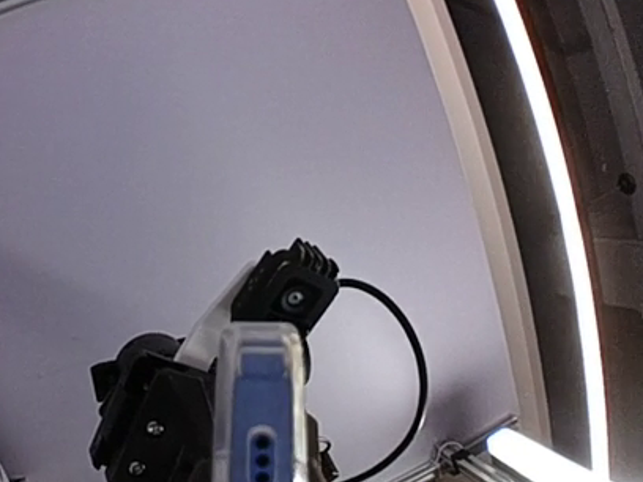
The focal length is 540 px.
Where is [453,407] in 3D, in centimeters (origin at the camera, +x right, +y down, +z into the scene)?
(26.3, 32.7, 101.1)

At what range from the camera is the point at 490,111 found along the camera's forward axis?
8.976 ft

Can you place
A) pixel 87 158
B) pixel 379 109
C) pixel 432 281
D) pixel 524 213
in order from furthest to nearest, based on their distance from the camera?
pixel 524 213
pixel 432 281
pixel 379 109
pixel 87 158

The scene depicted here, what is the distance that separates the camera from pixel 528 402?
290.5 cm

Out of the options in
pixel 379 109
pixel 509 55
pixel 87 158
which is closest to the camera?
pixel 87 158

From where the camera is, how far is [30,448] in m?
0.735

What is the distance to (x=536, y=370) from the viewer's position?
9.499 ft

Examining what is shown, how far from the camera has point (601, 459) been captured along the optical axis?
2.360 m

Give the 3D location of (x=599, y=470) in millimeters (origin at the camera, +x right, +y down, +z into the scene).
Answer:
(1453, 1177, 2370)

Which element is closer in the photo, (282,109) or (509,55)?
(282,109)

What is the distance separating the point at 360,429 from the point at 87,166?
65.0 centimetres

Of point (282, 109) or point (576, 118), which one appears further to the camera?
point (576, 118)

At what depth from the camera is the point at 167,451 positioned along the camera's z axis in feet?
0.723

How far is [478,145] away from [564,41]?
82.8 centimetres

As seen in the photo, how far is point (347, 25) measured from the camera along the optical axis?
0.883 m

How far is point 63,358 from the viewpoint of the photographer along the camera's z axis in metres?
0.749

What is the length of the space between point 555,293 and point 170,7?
8.860ft

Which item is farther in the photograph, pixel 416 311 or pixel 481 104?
pixel 481 104

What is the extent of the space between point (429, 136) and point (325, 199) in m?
0.235

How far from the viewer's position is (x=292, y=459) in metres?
0.070

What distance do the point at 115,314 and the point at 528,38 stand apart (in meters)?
1.898

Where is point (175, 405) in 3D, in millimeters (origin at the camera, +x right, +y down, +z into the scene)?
(-61, 71, 217)

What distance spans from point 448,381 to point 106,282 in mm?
652
